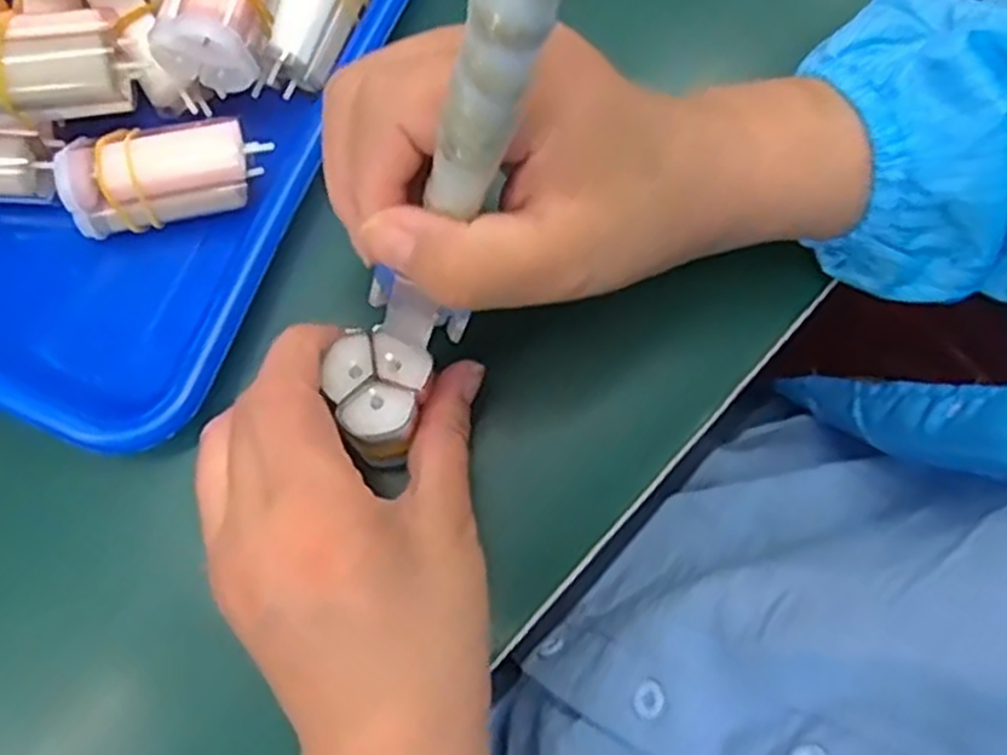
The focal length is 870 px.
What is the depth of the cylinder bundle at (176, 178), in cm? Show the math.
Endpoints: (55, 187), (273, 150)
Physical span ≈ 8.0 cm
Span in pixels = √((273 − 55)² + (187 − 150)²) = 221 px
Depth = focal length × physical span ÷ span in pixels = 870 × 8.0 ÷ 221 = 31.5 cm
